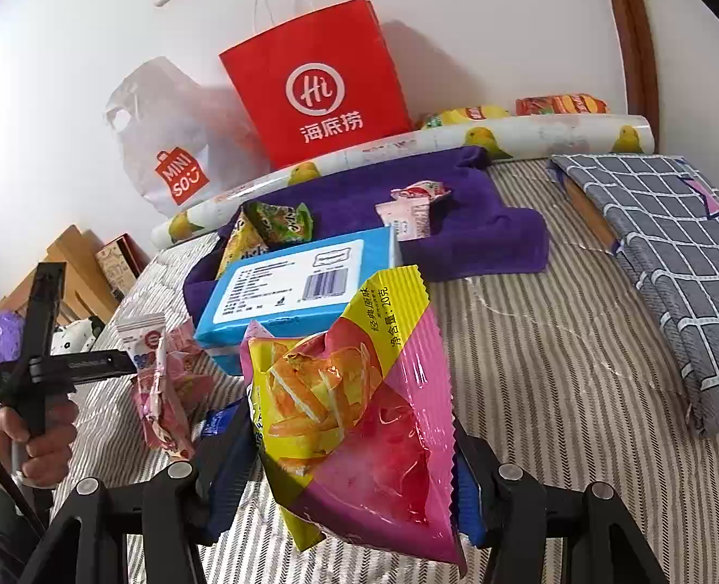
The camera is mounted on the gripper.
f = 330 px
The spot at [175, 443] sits 19.1 cm from the camera.
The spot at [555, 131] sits 35.9 cm from the camera.
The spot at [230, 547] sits 15.2 cm from the camera.
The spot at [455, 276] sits 27.2 cm from the camera.
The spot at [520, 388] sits 18.4 cm from the camera.
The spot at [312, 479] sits 7.9 cm from the camera.
